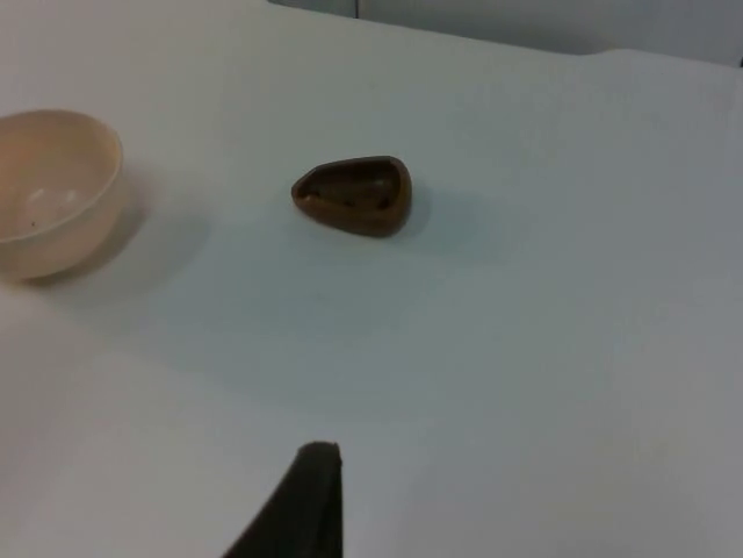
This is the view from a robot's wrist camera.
At what distance from the camera does the bowl @ [52, 192] appear? Answer: around 0.58 meters
how big is the cup @ [354, 193] lengthwise Answer: around 0.09 meters
